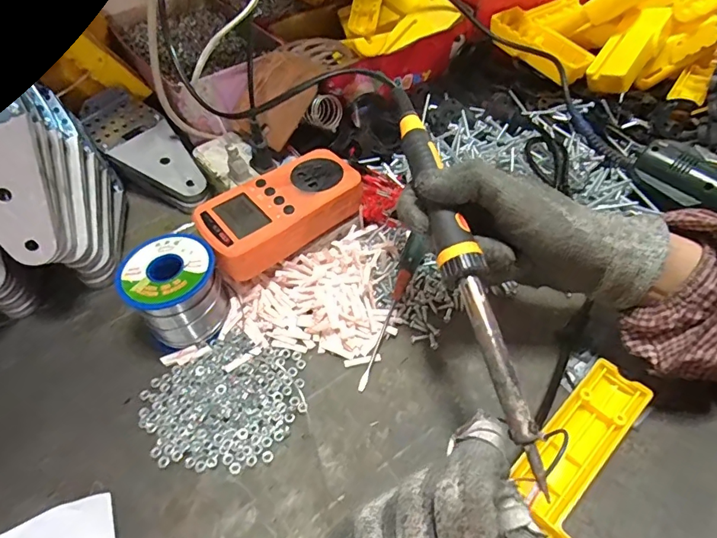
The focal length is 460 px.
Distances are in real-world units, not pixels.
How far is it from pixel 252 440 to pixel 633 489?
0.766 feet

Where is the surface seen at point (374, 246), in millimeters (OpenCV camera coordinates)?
(13, -18, 383)

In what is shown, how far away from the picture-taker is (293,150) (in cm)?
45.0

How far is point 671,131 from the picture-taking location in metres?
0.479

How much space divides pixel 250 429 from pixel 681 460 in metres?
0.270

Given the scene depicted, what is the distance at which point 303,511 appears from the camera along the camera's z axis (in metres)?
0.274

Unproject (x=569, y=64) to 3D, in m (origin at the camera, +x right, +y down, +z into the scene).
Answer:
(0.232, -0.226, 0.511)

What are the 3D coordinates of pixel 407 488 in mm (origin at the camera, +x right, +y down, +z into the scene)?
(19, 84, 177)

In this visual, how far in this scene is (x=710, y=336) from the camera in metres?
0.252

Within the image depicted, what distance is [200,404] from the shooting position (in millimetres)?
313

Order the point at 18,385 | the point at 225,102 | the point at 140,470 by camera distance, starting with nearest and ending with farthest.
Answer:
the point at 140,470 → the point at 18,385 → the point at 225,102

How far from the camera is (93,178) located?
39.1 centimetres

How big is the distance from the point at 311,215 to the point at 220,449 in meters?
0.172

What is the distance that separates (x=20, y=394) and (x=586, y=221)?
395 mm

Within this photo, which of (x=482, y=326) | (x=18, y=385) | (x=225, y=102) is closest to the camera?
(x=482, y=326)

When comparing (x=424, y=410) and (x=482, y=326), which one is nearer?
(x=482, y=326)

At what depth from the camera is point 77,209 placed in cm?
36.3

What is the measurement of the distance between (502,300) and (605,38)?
0.389m

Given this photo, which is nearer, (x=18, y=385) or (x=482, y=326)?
(x=482, y=326)

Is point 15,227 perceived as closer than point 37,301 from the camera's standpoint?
Yes

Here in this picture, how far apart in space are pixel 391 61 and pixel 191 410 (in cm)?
38.6

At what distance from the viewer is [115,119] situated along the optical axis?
0.457 m

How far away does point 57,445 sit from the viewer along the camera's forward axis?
305 mm
